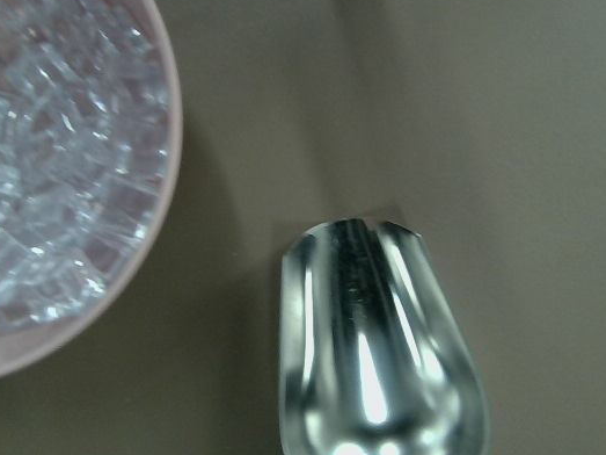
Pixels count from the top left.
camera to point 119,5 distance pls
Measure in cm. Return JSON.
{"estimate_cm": 24.6}
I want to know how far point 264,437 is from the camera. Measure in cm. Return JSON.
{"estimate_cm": 30.5}
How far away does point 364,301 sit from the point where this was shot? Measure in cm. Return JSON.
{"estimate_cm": 27.4}
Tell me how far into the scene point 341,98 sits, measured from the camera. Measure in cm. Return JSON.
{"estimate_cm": 29.4}
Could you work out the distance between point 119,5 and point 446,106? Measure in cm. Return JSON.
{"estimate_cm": 17.5}
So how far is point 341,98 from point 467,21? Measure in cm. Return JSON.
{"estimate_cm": 8.0}
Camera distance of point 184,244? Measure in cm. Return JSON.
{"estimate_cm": 29.9}
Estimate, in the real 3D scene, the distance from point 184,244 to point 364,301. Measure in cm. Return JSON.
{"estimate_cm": 10.4}
